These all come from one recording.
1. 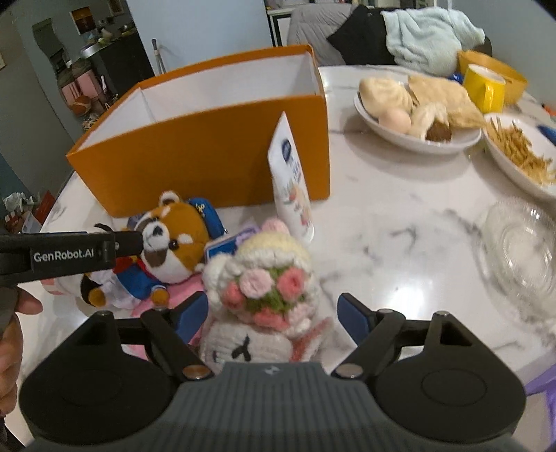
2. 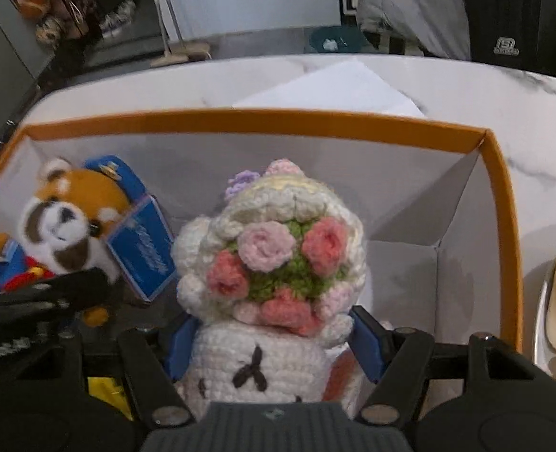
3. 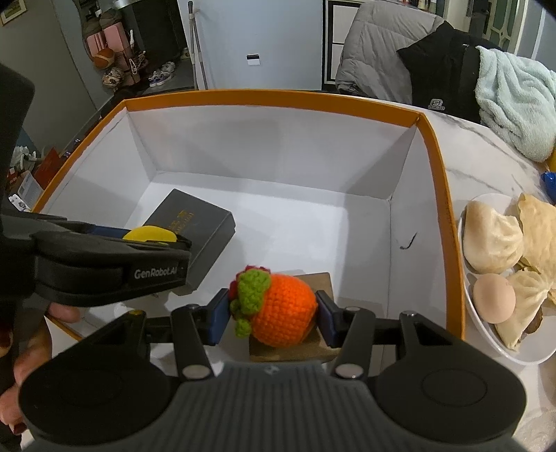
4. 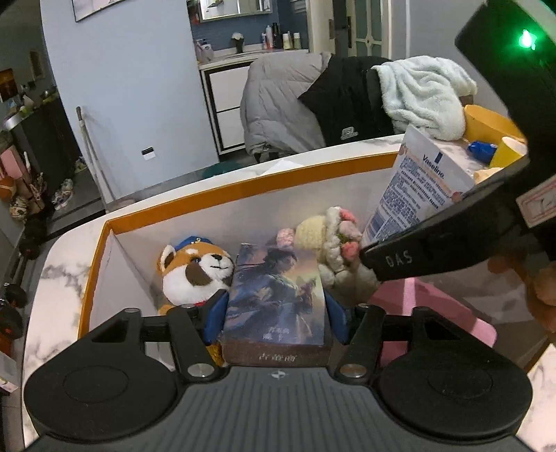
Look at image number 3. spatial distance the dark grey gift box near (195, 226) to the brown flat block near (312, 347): 14.2 centimeters.
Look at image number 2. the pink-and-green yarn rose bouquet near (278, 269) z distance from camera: 10.7 centimeters.
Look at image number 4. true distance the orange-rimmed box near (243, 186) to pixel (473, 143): 47.1 centimeters.
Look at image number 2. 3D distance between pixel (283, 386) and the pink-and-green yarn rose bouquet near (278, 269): 3.8 centimeters.
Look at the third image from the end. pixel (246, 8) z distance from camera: 165.0 centimeters.
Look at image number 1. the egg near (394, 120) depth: 27.1 centimeters.
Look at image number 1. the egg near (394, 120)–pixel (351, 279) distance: 20.7 centimeters.
